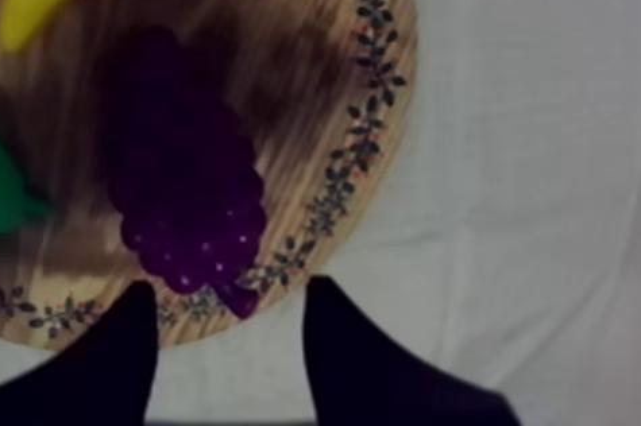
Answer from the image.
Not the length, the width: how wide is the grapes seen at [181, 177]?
Just about 6 cm.
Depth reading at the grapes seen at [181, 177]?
Its depth is about 20 cm.
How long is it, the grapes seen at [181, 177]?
It comes to about 11 cm.
